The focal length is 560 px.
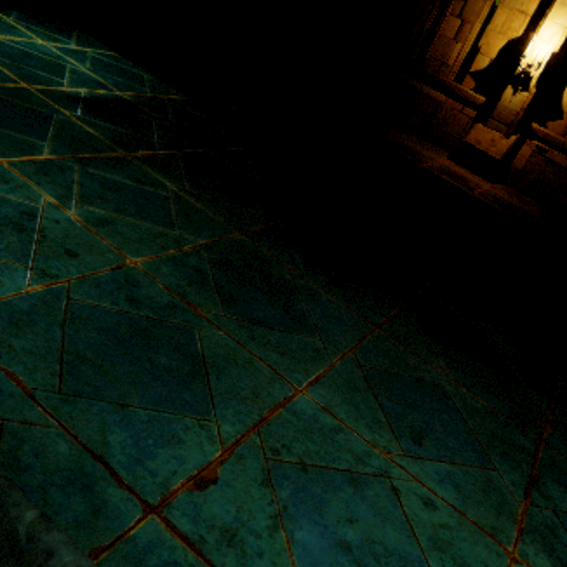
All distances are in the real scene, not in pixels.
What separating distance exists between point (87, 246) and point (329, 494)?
2.06 m

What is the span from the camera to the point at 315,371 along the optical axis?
3.29m

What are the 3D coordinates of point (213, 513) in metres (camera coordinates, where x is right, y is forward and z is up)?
(-0.26, 2.28, -0.90)

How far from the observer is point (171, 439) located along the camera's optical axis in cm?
252

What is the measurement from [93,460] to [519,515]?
2.14m

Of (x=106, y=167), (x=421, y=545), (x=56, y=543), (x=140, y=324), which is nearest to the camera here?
(x=56, y=543)

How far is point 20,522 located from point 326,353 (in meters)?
2.60

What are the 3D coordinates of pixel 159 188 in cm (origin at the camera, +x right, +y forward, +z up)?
(-97, 457, 77)

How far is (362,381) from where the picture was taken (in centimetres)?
338

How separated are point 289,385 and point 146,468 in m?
0.97

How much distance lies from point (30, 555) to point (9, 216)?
2.92 meters

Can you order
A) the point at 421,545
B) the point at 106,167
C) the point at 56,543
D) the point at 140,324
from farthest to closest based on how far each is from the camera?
the point at 106,167 > the point at 140,324 > the point at 421,545 > the point at 56,543

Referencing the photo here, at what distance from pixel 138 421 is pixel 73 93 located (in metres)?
4.25

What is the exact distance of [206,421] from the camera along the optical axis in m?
2.67

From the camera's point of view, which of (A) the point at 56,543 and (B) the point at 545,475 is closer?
(A) the point at 56,543

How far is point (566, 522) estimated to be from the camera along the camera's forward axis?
298 centimetres

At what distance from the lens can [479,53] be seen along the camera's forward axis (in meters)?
10.7

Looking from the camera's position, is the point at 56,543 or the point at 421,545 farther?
the point at 421,545

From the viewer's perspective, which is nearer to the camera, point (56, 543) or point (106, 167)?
point (56, 543)

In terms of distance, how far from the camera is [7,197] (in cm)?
364

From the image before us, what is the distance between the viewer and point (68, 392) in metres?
2.54

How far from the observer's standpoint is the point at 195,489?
2350 mm

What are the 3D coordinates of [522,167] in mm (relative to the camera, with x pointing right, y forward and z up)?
(4896, 10739, 2365)
